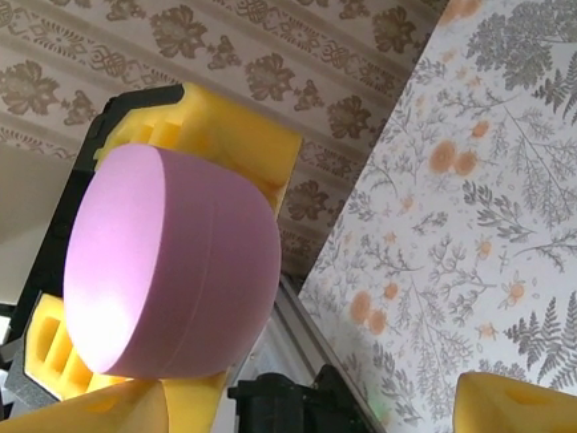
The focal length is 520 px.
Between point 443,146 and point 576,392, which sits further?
point 443,146

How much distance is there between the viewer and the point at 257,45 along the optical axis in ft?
2.28

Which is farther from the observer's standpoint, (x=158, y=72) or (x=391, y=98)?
(x=391, y=98)

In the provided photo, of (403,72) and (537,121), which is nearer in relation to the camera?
(537,121)

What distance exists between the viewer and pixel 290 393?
502 mm

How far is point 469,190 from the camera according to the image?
1.743ft

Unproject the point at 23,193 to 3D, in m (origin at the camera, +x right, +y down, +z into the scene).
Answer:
(-0.082, -0.007, 0.162)

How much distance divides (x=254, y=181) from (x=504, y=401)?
0.07 metres

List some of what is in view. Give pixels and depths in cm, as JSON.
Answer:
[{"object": "case", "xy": [170, 262], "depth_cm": 7.9}]

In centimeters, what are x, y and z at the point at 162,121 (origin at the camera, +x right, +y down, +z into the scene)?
(-3.1, -2.4, 13.0)

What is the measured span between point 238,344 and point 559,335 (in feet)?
1.25

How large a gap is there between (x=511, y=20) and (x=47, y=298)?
57.1 cm

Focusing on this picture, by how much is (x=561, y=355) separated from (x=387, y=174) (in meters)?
0.33

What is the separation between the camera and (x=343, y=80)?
74.9 cm

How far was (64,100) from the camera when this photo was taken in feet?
2.12

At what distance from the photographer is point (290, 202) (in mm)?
795

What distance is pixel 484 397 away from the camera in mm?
79

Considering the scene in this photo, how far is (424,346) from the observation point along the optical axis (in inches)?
20.36
